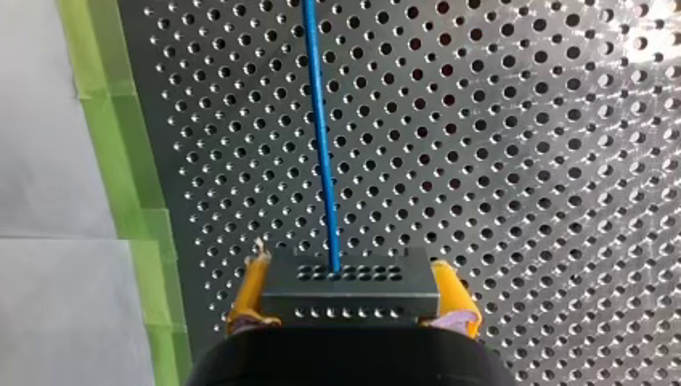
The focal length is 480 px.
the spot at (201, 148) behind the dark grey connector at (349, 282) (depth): 27 centimeters
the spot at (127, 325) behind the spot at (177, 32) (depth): 9 centimeters
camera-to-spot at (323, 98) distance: 35 centimeters
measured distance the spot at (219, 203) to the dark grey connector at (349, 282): 30 centimeters
